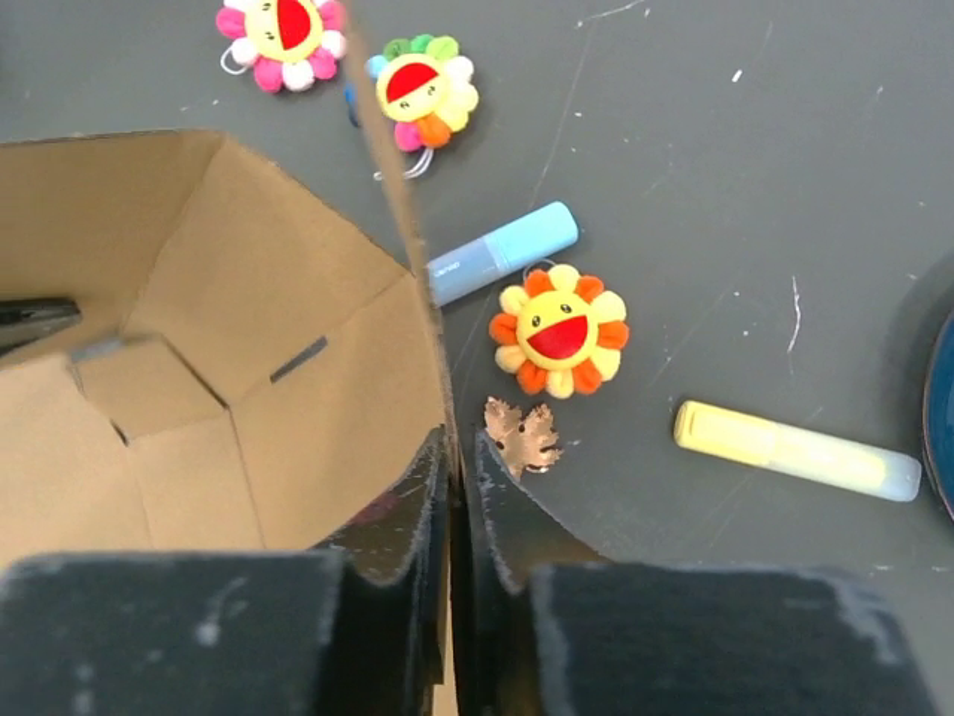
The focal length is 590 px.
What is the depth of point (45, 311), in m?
0.198
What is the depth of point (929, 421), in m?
0.266
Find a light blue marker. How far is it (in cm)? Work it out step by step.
Pixel: (547, 230)
Edges: (491, 233), (511, 273)
Span in the image = sqrt((511 - 491)**2 + (273 - 233)**2) = 45 px
True span ~ 2.3 cm
Distance = focal length * true span / span in the image = 590 * 2.3 / 45 = 30.2 cm
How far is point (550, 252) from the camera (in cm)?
30.0
